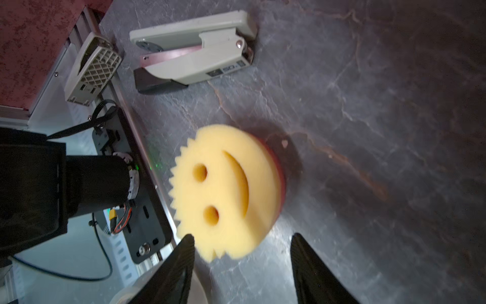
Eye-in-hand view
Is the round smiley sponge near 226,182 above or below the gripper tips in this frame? above
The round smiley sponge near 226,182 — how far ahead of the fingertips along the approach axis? 4.7 cm
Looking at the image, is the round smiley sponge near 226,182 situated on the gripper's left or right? left
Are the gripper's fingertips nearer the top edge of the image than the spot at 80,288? yes
